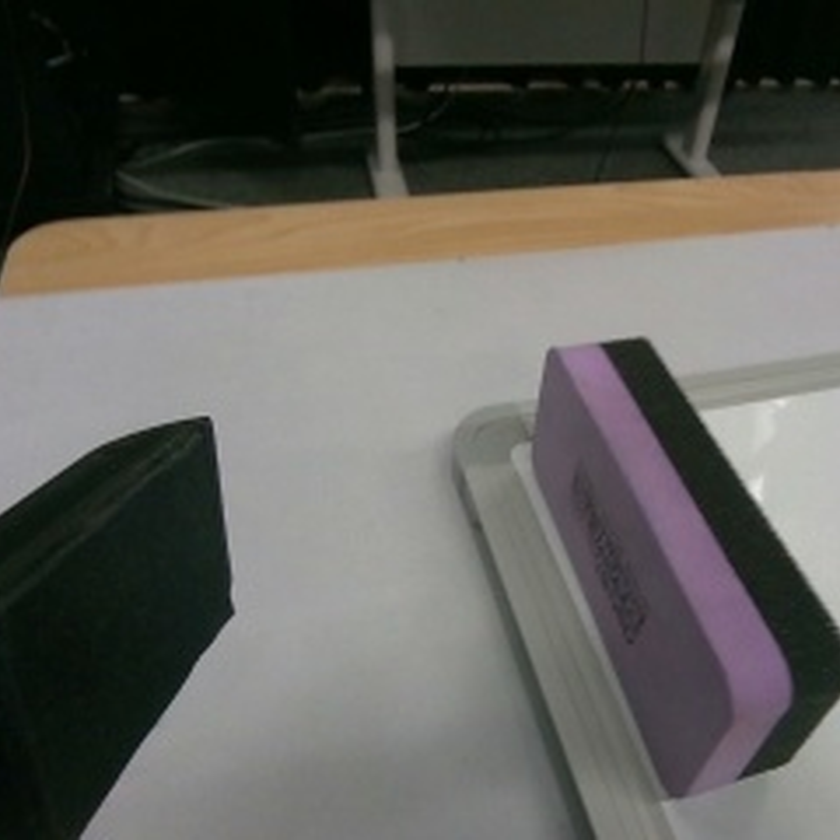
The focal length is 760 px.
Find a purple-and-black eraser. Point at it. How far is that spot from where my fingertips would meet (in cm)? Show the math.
Where the fingertips would meet: pixel (594, 464), depth ≈ 11.2 cm
Purple-and-black eraser: pixel (722, 642), depth ≈ 14.3 cm
Ahead = object depth - fingertip depth = 14.3 - 11.2 = 3.1 cm
Right of the fingertips ≈ 2.7 cm
Down from the fingertips ≈ 3.6 cm
Straight-line distance = √(ahead² + right² + down²) = √(3.1² + 2.7² + 3.6²) = 5.5 cm
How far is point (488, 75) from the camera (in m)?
1.862
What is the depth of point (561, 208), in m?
0.412
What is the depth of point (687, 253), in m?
0.357
